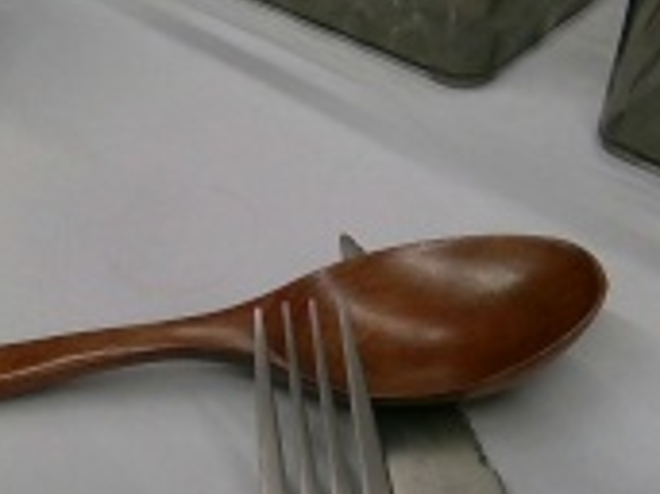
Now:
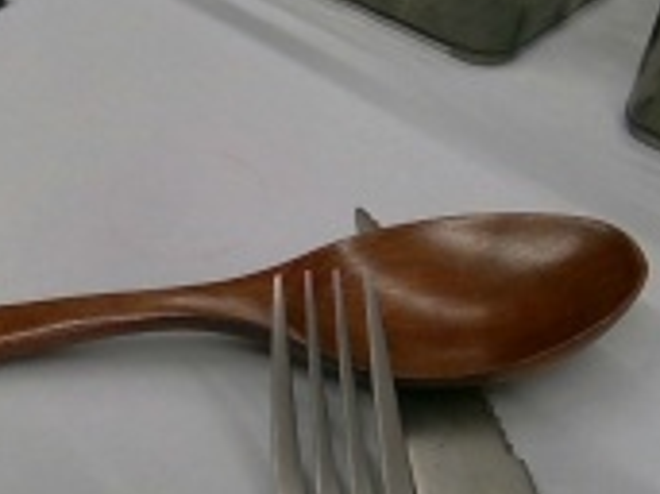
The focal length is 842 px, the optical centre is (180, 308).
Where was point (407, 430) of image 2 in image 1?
[386, 446]
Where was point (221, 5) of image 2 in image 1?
[213, 41]
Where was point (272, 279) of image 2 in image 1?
[253, 310]
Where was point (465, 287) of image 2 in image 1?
[437, 309]
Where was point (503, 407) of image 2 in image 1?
[479, 420]
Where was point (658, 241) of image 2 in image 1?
[627, 253]
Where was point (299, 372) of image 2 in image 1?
[281, 395]
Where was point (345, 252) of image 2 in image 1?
[322, 282]
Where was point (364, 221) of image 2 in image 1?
[349, 247]
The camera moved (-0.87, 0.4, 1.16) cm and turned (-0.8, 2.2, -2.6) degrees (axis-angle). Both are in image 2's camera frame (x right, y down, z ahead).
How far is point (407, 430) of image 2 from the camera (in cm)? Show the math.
Same point in image 1: (386, 446)
Lens distortion: small
Without the rotation = (386, 446) rotated by (0.8, -2.2, 2.6) degrees = (346, 441)
Disparity in x = 346 − 407 = -61 px
Pixels from centre = 346 − 180 = 166 px
Depth = (focal length × move right − pixels from centre × move ahead) ÷ disparity = (842 × (-0.87) − 166 × 1.16) ÷ (-61) = (-732.54 − 192.56) ÷ (-61) = -925.1 ÷ (-61) = 15.2 cm
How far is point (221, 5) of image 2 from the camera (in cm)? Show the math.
Same point in image 1: (213, 41)
Lens distortion: small
Without the rotation = (213, 41) rotated by (0.8, -2.2, 2.6) degrees = (193, 29)
Disparity in x = 193 − 221 = -28 px
Pixels from centre = 193 − 180 = 13 px
Depth = (focal length × move right − pixels from centre × move ahead) ÷ disparity = (842 × (-0.87) − 13 × 1.16) ÷ (-28) = (-732.54 − 15.08) ÷ (-28) = -747.62 ÷ (-28) = 26.7 cm
